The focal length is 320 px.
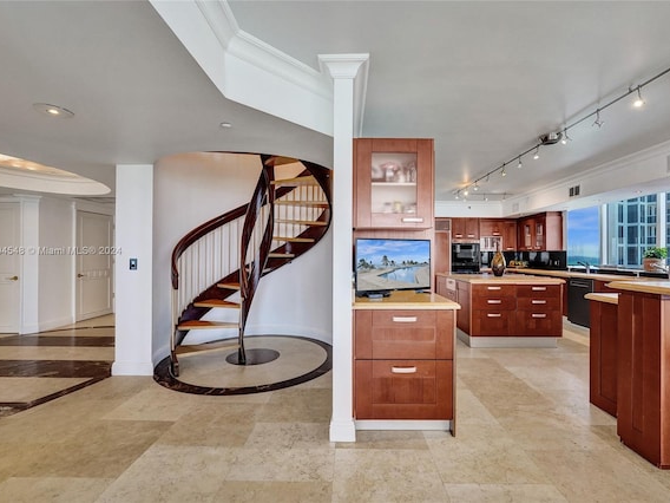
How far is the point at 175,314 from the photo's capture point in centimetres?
360

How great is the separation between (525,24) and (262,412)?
3.15 m

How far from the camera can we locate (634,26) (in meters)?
1.78

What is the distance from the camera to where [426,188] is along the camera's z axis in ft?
8.21

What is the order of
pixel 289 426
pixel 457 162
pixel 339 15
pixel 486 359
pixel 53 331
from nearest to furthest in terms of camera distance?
pixel 339 15 < pixel 289 426 < pixel 486 359 < pixel 457 162 < pixel 53 331

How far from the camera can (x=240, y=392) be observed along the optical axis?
117 inches

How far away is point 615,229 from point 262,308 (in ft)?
20.8

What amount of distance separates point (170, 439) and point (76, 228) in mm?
5425

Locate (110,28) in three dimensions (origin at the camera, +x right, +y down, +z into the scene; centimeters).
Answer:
(-98, -97, 146)

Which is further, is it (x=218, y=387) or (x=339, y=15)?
(x=218, y=387)

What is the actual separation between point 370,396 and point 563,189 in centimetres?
532

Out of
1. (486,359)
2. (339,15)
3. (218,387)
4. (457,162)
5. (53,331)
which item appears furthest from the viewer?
(53,331)

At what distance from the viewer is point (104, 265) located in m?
6.70

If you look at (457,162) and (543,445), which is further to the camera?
(457,162)

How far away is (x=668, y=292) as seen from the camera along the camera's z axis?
5.80 ft

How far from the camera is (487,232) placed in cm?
747

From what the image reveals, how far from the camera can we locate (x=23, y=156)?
3237 mm

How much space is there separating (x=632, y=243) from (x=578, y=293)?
124cm

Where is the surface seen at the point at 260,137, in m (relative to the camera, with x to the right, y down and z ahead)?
(-0.63, -0.97, 2.78)

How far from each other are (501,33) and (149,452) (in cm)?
335

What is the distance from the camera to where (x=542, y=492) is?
5.46 ft

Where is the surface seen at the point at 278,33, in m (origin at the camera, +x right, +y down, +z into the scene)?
(-0.33, -1.30, 1.94)

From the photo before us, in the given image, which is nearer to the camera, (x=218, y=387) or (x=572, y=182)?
(x=218, y=387)
